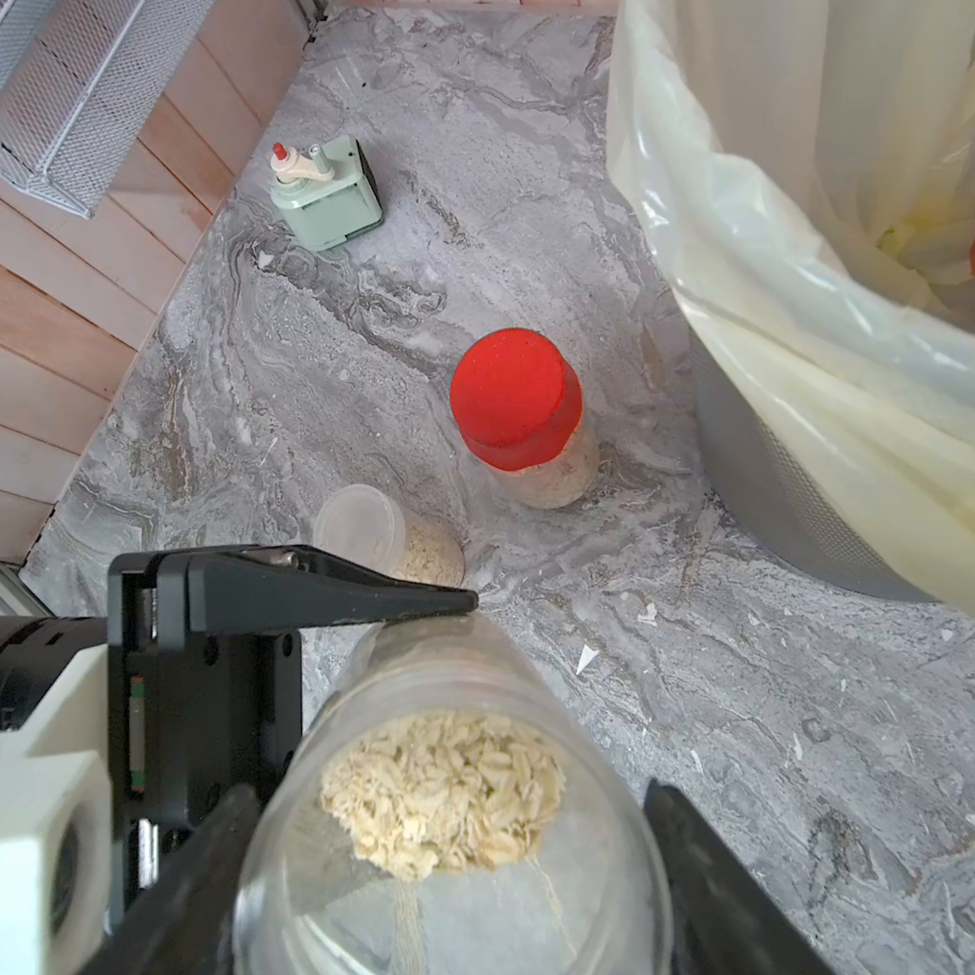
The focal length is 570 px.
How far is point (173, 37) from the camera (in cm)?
49.7
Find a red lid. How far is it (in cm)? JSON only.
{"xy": [518, 391], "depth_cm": 30.2}
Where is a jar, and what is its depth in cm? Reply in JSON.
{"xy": [365, 526], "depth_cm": 33.0}
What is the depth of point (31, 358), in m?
0.609
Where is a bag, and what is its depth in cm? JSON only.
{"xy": [896, 169], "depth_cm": 27.5}
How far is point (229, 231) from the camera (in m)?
0.621
